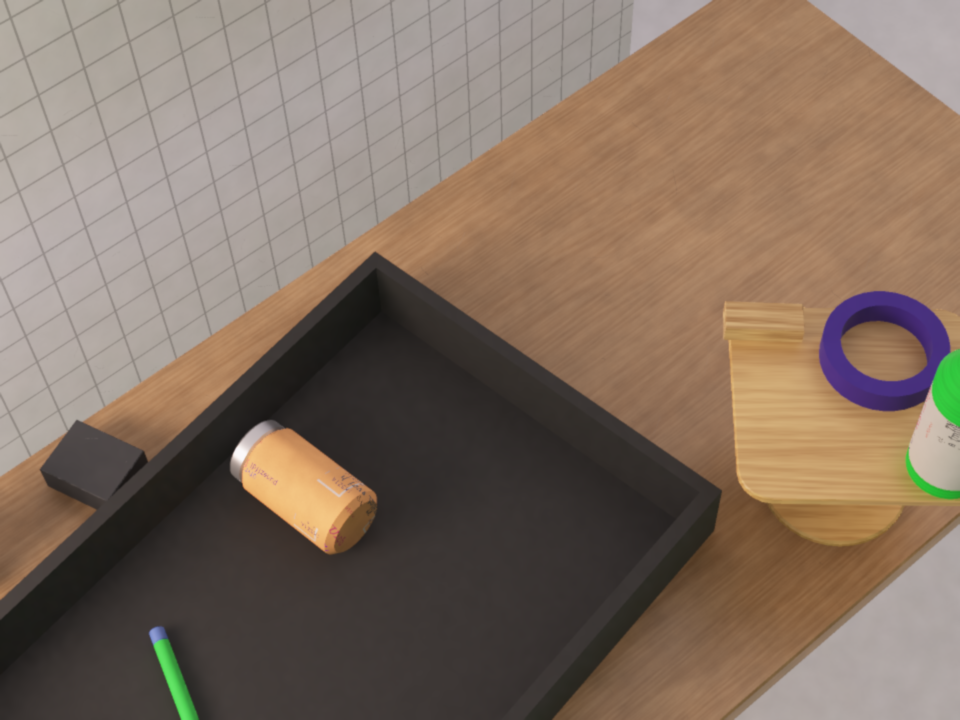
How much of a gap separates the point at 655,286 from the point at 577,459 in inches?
8.29

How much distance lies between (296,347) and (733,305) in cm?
39.7

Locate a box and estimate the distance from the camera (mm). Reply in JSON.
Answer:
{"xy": [91, 465], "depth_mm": 1542}

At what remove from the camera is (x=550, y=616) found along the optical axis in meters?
1.485

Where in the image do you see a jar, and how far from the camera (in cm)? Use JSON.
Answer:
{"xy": [304, 486], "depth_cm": 148.5}

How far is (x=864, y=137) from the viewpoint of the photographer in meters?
1.769

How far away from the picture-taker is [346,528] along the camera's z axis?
1.485 m

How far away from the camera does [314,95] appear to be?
186.4 centimetres

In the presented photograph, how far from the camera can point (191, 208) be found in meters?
1.851

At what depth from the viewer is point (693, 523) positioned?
57.07 inches

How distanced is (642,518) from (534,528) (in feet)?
0.318

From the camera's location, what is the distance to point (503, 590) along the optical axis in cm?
149.9

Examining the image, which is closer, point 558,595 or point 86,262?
point 558,595

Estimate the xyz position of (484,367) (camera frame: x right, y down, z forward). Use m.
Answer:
(0.004, 0.007, 1.590)

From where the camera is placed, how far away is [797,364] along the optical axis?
4.777ft

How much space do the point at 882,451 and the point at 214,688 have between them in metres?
0.593

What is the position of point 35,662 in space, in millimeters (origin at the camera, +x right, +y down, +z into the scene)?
(-381, 259, 1473)

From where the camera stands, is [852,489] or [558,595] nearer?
[852,489]

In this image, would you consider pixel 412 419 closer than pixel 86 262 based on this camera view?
Yes
